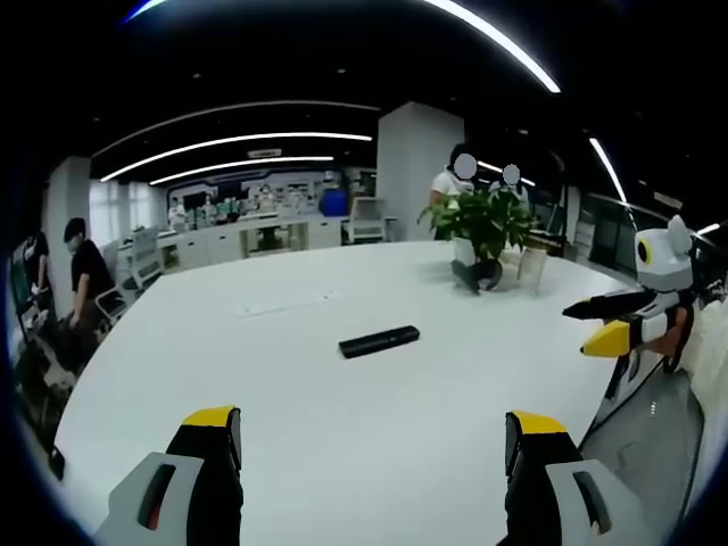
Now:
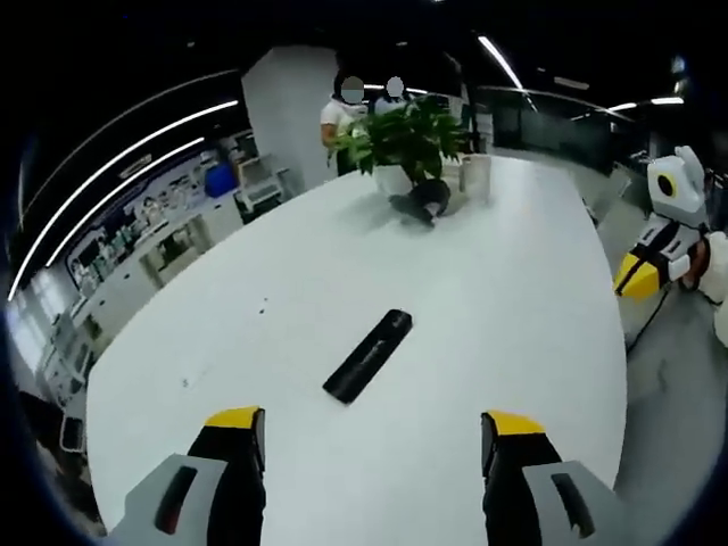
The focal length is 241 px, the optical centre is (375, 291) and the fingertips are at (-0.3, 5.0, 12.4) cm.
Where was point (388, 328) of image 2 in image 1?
[402, 333]
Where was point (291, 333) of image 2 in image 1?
[338, 314]
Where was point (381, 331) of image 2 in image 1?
[397, 333]
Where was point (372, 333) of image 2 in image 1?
[390, 332]
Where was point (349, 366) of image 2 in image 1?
[364, 341]
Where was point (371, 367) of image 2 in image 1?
[377, 347]
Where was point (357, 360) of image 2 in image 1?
[371, 340]
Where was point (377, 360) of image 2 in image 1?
[383, 345]
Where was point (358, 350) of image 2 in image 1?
[375, 336]
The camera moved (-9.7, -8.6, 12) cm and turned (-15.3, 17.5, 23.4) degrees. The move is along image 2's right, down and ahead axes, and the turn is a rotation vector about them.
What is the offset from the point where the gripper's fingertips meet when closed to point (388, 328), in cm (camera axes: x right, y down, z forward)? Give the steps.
Same point in image 1: (402, 333)
Lens distortion: small
With the camera's turn undone = (402, 333) rotated by (15.3, -17.5, -23.4) degrees = (331, 270)
Disparity in y = 270 - 328 = -58 px
Pixels from centre = 270 - 291 = -21 px
Depth = (focal length * move down - pixels from centre * move ahead) / disparity = (241 * (-8.6) - (-21) * 12) / (-58) = (-2072.6 - (-252)) / (-58) = -1820.6 / (-58) = 31.4 cm
Right of the camera = (x - centre x) * depth / focal length = (388 - 375) * 31.4 / 241 = 1.7 cm
Down from the camera = (y - centre y) * depth / focal length = (328 - 291) * 31.4 / 241 = 4.8 cm
Offset = (right, down, depth) - fingertips = (1.7, 4.8, 31.4) - (-0.3, 5.0, 12.4) = (2.0, -0.2, 19.0) cm
Is that point where the fingertips would close? no
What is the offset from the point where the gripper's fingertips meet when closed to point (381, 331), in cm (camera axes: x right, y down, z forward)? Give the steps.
Same point in image 1: (397, 333)
Lens distortion: small
With the camera's turn undone = (397, 333) rotated by (15.3, -17.5, -23.4) degrees = (326, 272)
Disparity in y = 272 - 331 = -59 px
Pixels from centre = 272 - 291 = -19 px
Depth = (focal length * move down - pixels from centre * move ahead) / disparity = (241 * (-8.6) - (-19) * 12) / (-59) = (-2072.6 - (-228)) / (-59) = -1844.6 / (-59) = 31.3 cm
Right of the camera = (x - centre x) * depth / focal length = (381 - 375) * 31.3 / 241 = 0.8 cm
Down from the camera = (y - centre y) * depth / focal length = (331 - 291) * 31.3 / 241 = 5.2 cm
Offset = (right, down, depth) - fingertips = (0.8, 5.2, 31.3) - (-0.3, 5.0, 12.4) = (1.1, 0.2, 18.9) cm
Is that point where the fingertips would close? no
